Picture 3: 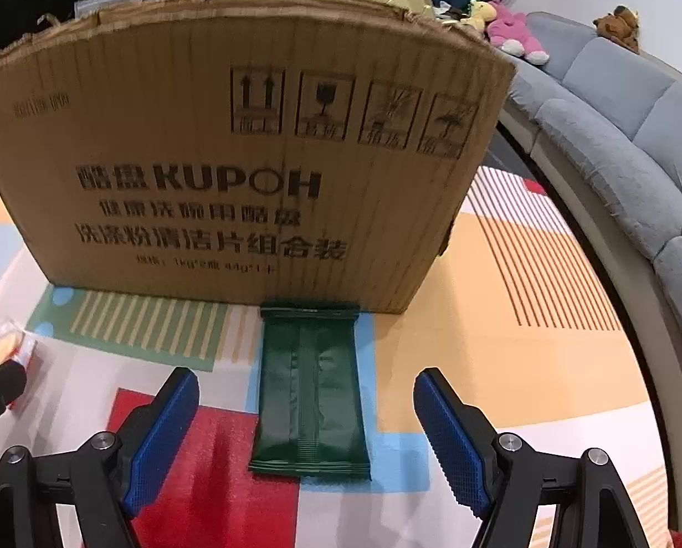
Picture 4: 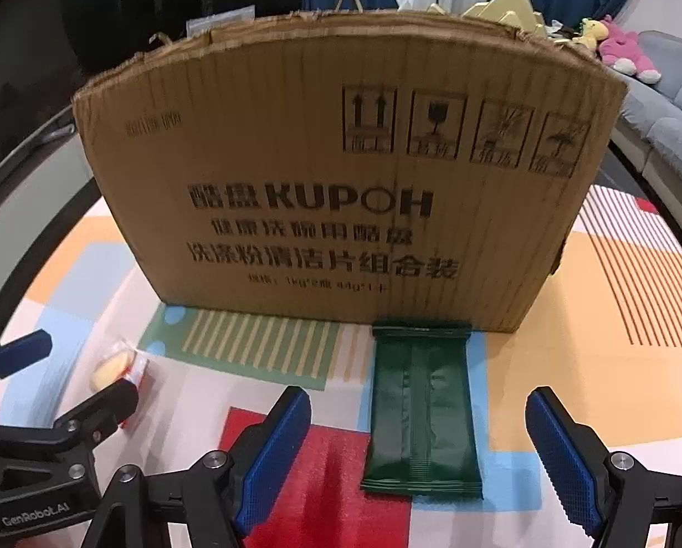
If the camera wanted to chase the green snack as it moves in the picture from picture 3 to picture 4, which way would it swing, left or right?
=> right
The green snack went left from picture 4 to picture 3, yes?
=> yes
